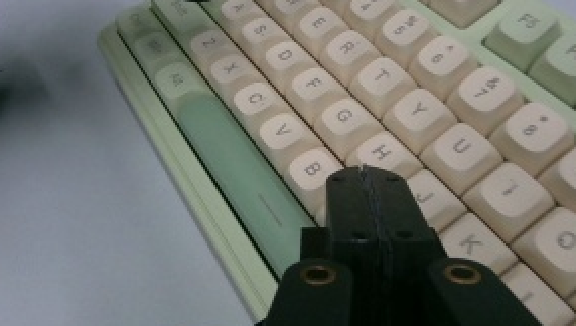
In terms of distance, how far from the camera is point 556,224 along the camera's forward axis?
0.107 metres

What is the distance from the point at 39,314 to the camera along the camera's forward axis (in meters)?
0.165

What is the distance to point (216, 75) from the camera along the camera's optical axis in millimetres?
169

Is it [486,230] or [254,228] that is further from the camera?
[254,228]

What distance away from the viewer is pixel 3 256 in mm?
183

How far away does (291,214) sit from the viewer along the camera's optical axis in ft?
0.432

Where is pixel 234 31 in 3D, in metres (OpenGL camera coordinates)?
(-0.021, 0.054, -0.182)

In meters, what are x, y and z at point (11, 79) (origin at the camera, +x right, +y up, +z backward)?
(-0.146, 0.044, -0.245)

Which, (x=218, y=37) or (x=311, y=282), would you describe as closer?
(x=311, y=282)

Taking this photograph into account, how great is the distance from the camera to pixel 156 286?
0.160 m

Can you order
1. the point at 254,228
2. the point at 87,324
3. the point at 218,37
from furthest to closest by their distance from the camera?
the point at 218,37 > the point at 87,324 > the point at 254,228

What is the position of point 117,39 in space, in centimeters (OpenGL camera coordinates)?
(-7.6, 5.6, -20.5)

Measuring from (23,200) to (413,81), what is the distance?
0.170 meters

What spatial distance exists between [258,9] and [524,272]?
0.141m

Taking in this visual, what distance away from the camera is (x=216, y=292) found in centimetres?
15.3

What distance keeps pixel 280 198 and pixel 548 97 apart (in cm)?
8.8

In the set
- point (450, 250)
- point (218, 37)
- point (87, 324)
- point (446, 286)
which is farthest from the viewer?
point (218, 37)

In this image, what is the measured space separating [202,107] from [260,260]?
0.208ft

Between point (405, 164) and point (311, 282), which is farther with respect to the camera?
point (405, 164)

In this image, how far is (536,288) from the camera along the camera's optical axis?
0.102m

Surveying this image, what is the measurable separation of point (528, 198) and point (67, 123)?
200mm

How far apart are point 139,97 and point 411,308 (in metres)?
0.147

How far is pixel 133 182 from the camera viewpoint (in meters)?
0.188
